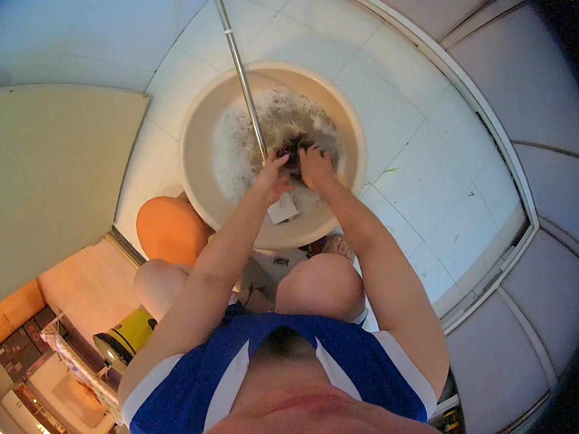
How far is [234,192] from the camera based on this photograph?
69.7 centimetres

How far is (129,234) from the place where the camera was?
946 mm

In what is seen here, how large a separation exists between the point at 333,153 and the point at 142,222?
668mm

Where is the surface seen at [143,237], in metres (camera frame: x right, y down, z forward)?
(-0.505, 0.074, 0.651)

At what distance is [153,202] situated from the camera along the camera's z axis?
0.636 m

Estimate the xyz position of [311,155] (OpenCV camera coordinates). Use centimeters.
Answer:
(6.2, -16.8, 59.8)

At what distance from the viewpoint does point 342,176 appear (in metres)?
0.614

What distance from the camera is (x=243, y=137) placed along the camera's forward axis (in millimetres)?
634

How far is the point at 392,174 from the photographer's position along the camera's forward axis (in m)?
0.659

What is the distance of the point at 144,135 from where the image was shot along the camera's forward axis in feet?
2.402

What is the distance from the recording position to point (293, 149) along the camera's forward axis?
63.6cm

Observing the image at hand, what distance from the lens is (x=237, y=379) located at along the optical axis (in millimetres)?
177

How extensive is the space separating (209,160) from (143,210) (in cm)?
29.4

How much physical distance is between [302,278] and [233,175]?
44.9 centimetres

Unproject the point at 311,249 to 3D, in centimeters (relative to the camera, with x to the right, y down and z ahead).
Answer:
(7.6, 10.9, 75.3)
